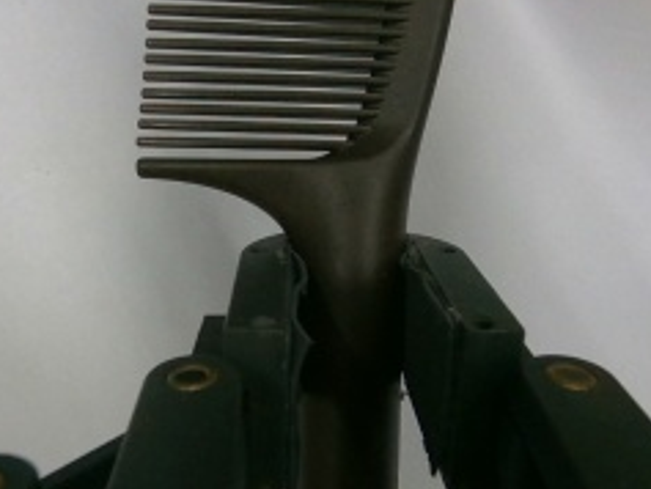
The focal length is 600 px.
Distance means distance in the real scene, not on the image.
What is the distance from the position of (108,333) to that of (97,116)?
0.187ft

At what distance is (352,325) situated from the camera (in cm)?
9.2

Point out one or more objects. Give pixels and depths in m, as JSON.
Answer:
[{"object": "comb", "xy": [341, 179], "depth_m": 0.091}]

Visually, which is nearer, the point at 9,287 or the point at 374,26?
the point at 374,26

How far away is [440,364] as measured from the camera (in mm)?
77

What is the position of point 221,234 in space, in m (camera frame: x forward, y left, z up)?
(0.154, 0.027, 0.002)

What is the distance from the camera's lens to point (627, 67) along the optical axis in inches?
7.05

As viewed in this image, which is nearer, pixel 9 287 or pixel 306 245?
pixel 306 245

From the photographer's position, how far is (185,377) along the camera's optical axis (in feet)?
0.227

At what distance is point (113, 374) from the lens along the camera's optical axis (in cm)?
14.5

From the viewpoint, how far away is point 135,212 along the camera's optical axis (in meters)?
0.152

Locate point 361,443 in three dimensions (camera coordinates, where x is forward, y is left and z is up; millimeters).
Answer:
(93, -5, -31)

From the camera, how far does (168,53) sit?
0.305 feet

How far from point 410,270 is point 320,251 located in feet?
0.046

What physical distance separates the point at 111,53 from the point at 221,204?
51 mm

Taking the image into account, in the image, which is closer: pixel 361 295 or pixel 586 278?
pixel 361 295

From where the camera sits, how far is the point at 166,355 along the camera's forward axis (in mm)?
147
